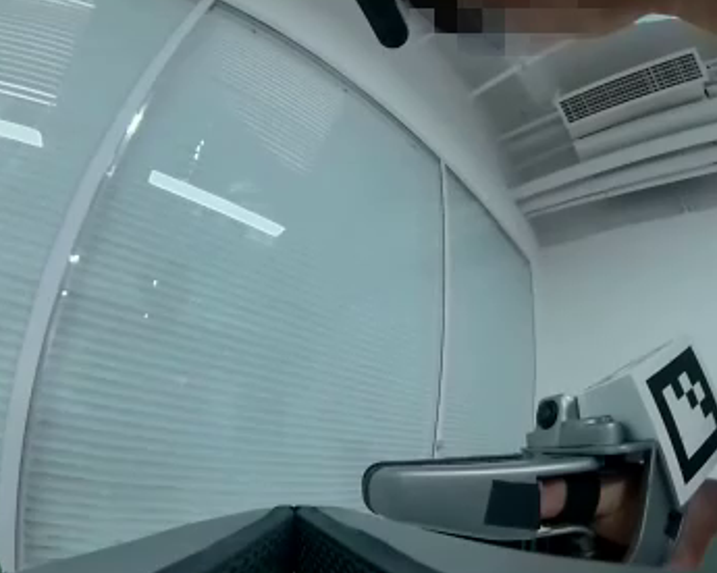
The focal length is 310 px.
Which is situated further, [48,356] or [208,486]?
[208,486]

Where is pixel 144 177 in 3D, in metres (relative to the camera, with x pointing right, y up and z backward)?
(-0.419, 0.243, -0.546)

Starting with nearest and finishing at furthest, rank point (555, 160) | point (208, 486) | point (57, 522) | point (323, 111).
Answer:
point (57, 522), point (208, 486), point (323, 111), point (555, 160)

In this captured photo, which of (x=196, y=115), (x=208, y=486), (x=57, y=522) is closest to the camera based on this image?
(x=57, y=522)

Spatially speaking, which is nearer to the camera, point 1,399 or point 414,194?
point 1,399

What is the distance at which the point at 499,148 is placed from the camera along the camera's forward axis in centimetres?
229.0

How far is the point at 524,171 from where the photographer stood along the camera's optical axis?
246.9cm

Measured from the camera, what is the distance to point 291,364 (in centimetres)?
67.7

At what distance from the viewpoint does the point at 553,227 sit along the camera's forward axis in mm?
2365

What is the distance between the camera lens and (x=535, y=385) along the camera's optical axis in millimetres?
1818

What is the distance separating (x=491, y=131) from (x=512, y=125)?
0.809ft

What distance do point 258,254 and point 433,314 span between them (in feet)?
2.21

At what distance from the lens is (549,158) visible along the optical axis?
2364 mm

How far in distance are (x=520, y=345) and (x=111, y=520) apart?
1.93 meters

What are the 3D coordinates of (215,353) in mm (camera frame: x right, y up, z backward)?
(-280, -127, -560)

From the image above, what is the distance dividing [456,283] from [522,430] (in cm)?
98.8

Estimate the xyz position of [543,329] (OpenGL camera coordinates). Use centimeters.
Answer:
(126.1, -24.4, -204.6)

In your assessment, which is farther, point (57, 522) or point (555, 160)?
point (555, 160)

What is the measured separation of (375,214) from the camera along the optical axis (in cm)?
102.6

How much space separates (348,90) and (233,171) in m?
0.69

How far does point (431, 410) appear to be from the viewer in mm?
1007

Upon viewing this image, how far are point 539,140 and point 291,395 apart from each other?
8.486ft

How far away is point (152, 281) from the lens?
0.51 m
